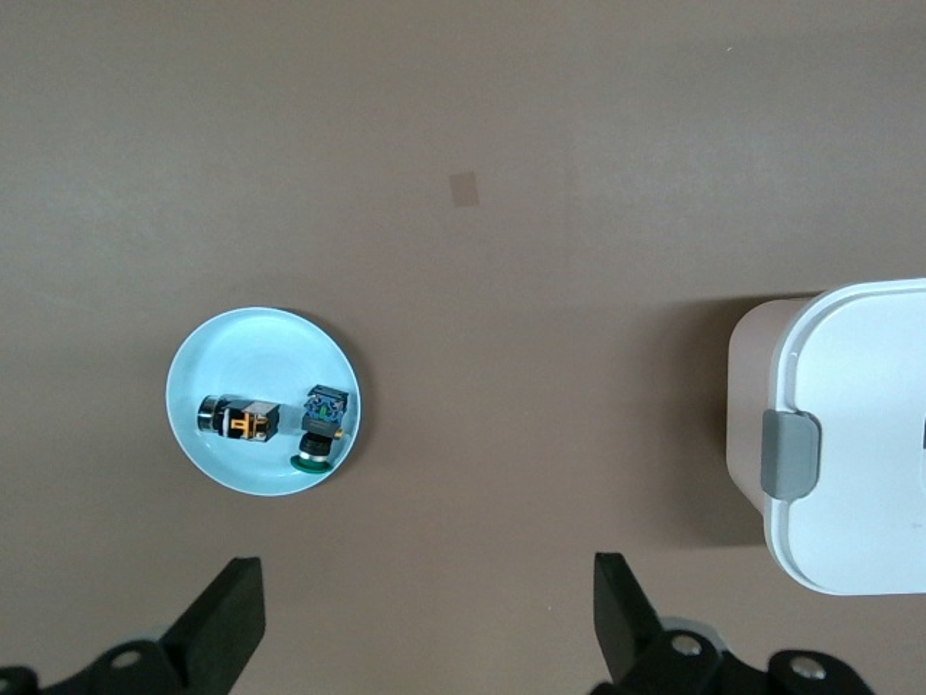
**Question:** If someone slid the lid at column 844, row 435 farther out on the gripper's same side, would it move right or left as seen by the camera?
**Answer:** right

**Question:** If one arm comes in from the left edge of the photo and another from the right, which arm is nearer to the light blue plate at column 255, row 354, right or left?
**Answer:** left

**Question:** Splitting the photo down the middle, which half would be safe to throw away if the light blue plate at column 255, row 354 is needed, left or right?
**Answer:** right

